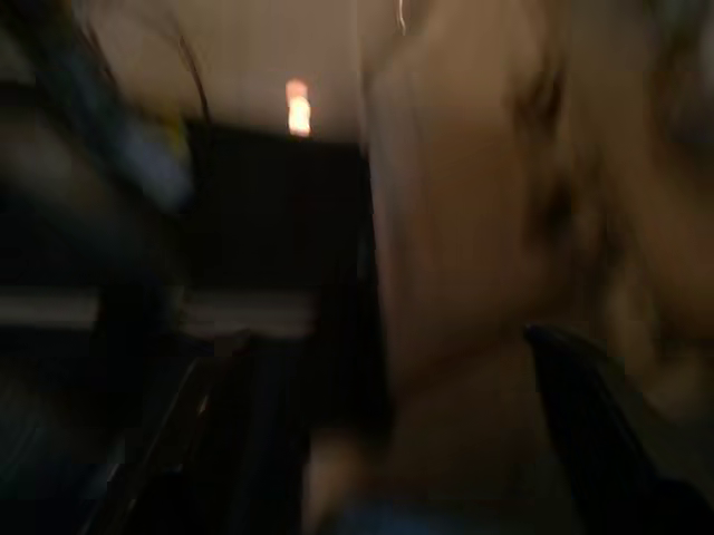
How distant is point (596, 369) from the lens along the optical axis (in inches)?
3.24

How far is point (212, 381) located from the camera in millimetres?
75

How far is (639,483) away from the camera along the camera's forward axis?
73mm

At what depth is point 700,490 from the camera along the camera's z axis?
0.212 ft

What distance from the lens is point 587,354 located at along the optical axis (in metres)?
0.09

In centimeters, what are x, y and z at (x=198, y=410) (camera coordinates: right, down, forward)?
(-2.4, 2.3, 6.9)

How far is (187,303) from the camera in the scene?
3.252 feet

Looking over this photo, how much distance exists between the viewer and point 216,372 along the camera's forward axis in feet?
0.25

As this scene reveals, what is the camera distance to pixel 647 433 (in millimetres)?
67

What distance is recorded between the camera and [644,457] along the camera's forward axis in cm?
6.8
